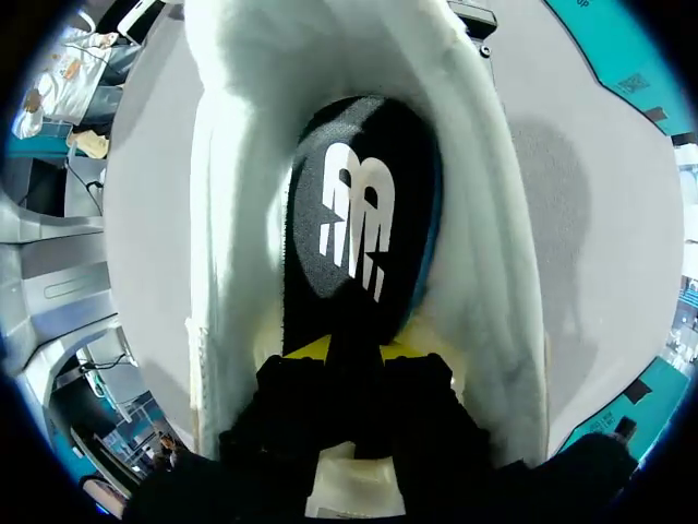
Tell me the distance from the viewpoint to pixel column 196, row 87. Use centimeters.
13.1 cm

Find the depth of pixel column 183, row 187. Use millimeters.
142 mm

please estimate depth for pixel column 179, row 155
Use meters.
0.140 m

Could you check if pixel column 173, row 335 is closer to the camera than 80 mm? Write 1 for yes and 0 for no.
0

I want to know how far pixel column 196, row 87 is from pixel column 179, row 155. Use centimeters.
6.7 cm

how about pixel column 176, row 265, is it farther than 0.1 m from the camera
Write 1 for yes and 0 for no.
1

